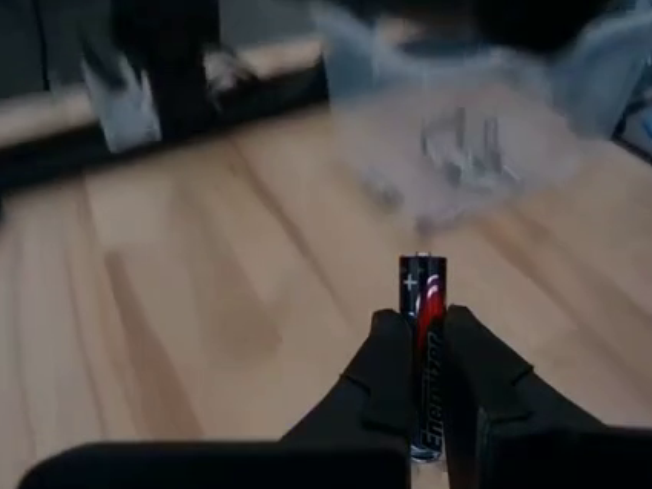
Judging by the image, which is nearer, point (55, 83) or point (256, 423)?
point (256, 423)

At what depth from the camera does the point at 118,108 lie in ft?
1.725

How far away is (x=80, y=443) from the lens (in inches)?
11.45

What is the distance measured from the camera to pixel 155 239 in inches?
16.25

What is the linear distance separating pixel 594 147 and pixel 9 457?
1.721 ft

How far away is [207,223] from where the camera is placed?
423mm

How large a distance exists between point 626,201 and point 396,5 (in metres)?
0.373

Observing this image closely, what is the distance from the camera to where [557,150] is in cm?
46.8

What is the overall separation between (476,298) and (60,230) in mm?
341

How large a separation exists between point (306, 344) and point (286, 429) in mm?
60

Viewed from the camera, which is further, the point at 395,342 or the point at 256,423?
the point at 256,423

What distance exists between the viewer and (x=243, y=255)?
393 mm

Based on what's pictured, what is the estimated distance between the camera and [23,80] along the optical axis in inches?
98.27

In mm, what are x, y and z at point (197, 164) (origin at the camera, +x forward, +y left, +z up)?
(487, 123, 76)

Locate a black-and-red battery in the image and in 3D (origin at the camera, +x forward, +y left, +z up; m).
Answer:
[422, 315], at (0.098, -0.019, -0.014)

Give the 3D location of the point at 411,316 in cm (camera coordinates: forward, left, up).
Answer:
(9.9, -1.7, -1.5)

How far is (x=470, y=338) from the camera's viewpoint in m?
0.087

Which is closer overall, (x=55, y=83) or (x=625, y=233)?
(x=625, y=233)
